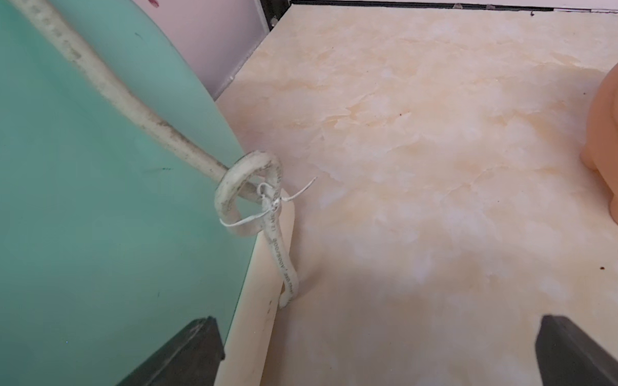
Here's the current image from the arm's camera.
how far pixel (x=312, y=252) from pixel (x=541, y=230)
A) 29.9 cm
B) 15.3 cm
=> B
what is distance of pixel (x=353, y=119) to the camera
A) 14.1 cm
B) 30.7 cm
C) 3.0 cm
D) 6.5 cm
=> B
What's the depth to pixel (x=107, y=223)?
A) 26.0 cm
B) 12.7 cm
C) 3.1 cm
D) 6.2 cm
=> B
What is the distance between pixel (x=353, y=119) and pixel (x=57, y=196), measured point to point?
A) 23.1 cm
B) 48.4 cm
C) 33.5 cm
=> A
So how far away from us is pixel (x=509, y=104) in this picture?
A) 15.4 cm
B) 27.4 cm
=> B
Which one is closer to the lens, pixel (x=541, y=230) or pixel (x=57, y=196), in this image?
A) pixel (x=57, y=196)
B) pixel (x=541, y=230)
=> A
